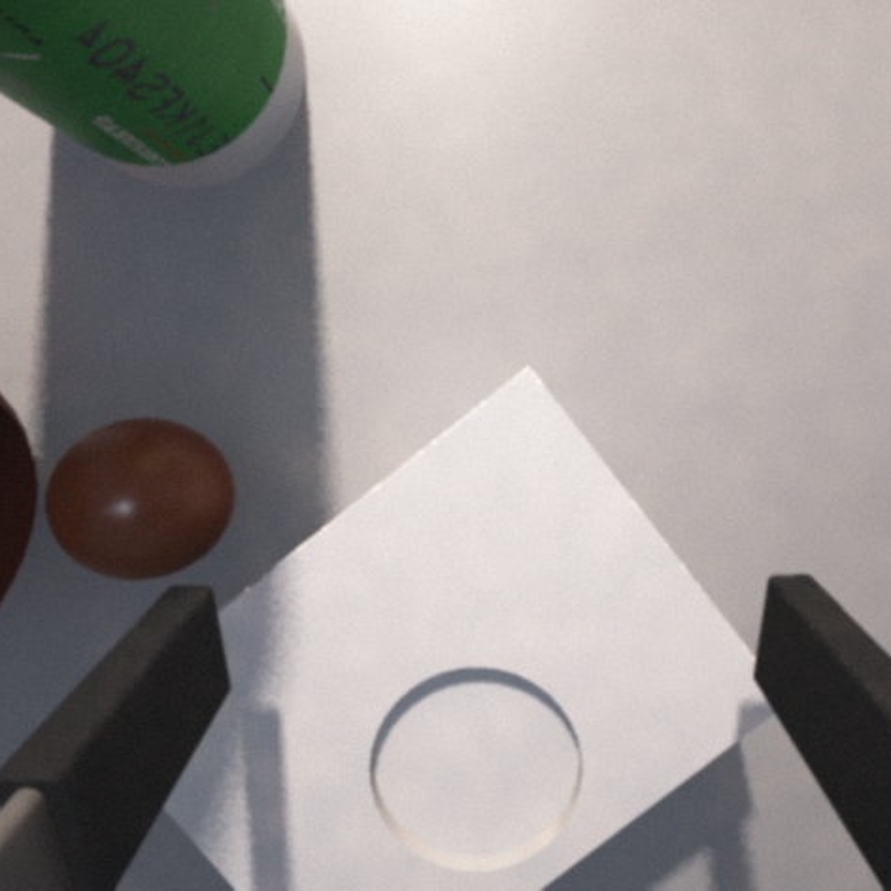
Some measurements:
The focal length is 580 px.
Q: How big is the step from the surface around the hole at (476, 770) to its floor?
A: 0.4 centimetres.
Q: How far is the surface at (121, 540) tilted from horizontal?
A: 24°.
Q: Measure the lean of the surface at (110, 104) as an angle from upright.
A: 0°.
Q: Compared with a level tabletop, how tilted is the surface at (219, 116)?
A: 90°.
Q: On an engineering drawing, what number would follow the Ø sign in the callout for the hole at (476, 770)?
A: 4.7 centimetres.
